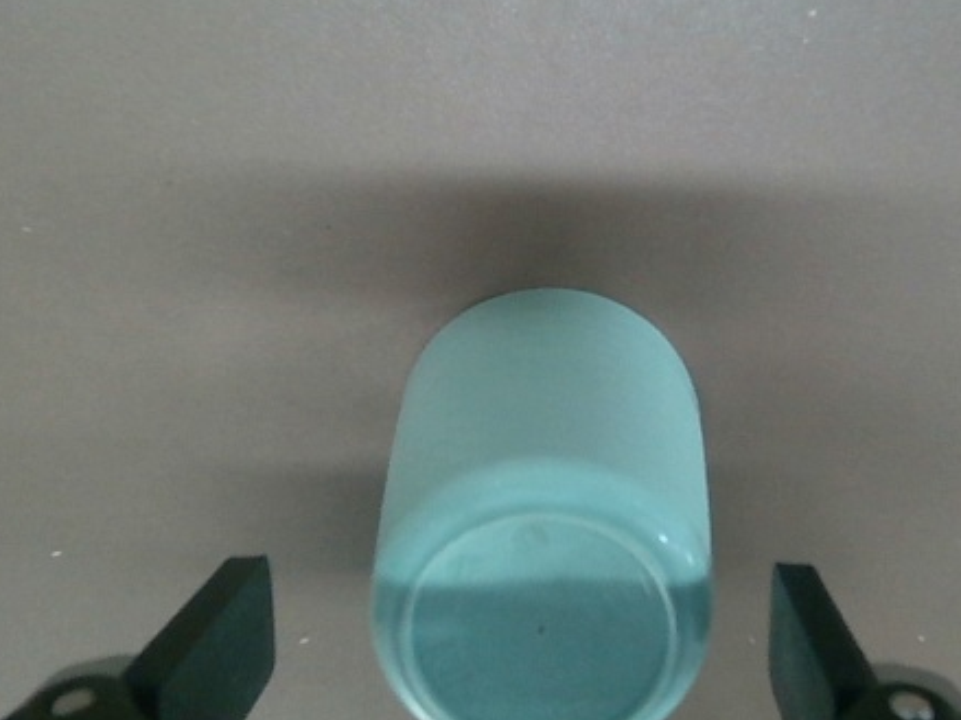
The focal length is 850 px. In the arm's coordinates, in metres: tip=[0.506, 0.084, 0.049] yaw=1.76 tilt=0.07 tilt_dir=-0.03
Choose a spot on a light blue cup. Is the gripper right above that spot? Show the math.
Light blue cup: pixel (543, 578)
Going straight down, the gripper lands at: (529, 583)
Offset right in the picture ≈ 0.006 m
Offset up in the picture ≈ 0.018 m
Picture right, in the arm's axes = (cos(yaw), sin(yaw)) = (cos(1.76), sin(1.76)) = (-0.188, 0.982)
Picture up, in the arm's axes = (-sin(yaw), cos(yaw)) = (-0.982, -0.188)
Move = offset right × picture right + offset up × picture up = 0.006 × (-0.188, 0.982) + 0.018 × (-0.982, -0.188) = (-0.019, 0.003) m
Goal = tip + move = (0.506, 0.084) + (-0.019, 0.003) = (0.487, 0.087) m
Distance to move = √((-0.019)² + 0.003²) = 0.019 m
Lined up (within 0.02 m)? 0.019 < 0.02, so yes
